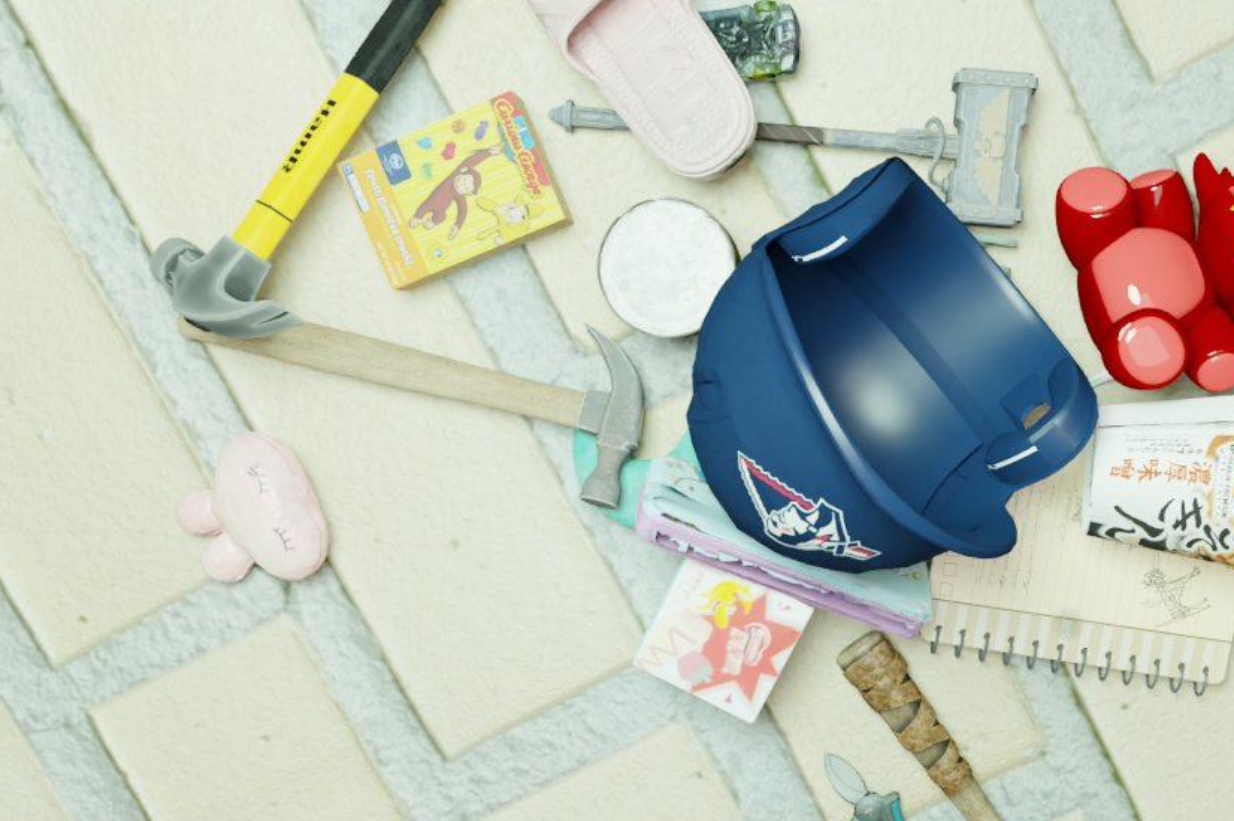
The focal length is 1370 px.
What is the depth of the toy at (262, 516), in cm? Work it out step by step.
Opposite edges: (176, 514), (325, 515)
Physical span parallel to the image plane ≈ 10.4 cm
Span in pixels = √((325 - 176)² + (515 - 514)²) = 149 px
Depth = focal length · physical span / span in pixels = 1370 · 10.4 / 149 = 95.6 cm
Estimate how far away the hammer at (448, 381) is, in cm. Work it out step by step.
Opposite edges: (181, 319), (619, 501)
Physical span parallel to the image plane ≈ 32.8 cm
Span in pixels = √((619 - 181)² + (501 - 319)²) = 474 px
Depth = focal length · physical span / span in pixels = 1370 · 32.8 / 474 = 94.8 cm
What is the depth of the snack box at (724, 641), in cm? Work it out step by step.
Opposite edges: (660, 606), (784, 667)
Physical span parallel to the image plane ≈ 9.6 cm
Span in pixels = √((784 - 660)² + (667 - 606)²) = 138 px
Depth = focal length · physical span / span in pixels = 1370 · 9.6 / 138 = 95.3 cm
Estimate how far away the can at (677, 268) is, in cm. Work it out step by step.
Opposite edges: (696, 205), (628, 325)
Physical span parallel to the image plane ≈ 9.2 cm
Span in pixels = √((696 - 628)² + (325 - 205)²) = 138 px
Depth = focal length · physical span / span in pixels = 1370 · 9.2 / 138 = 91.3 cm
